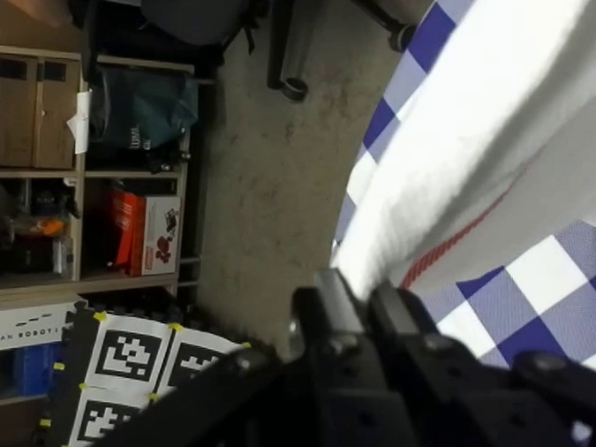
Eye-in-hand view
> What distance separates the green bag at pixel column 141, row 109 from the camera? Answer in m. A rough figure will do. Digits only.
2.0
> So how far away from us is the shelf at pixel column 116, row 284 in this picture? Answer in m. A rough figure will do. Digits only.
2.1
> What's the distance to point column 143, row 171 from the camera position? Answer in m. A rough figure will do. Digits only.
2.1
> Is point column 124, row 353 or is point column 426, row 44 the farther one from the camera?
point column 124, row 353
